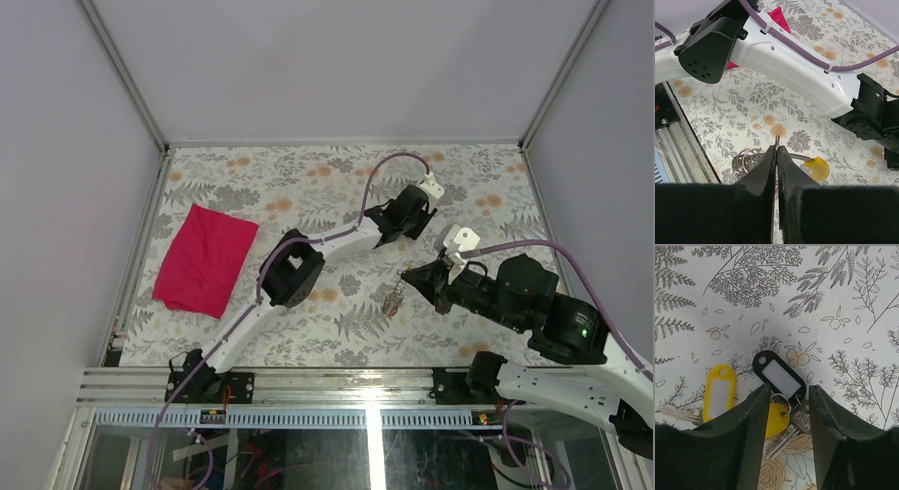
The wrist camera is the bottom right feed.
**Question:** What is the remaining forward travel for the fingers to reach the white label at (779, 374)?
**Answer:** 1.5 cm.

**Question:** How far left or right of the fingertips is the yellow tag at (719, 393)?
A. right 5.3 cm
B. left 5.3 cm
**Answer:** B

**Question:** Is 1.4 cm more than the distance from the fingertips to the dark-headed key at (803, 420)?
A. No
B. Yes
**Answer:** A

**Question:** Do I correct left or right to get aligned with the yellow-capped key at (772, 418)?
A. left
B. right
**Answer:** A

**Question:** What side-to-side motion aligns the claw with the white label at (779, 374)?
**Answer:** Left 0.7 cm.

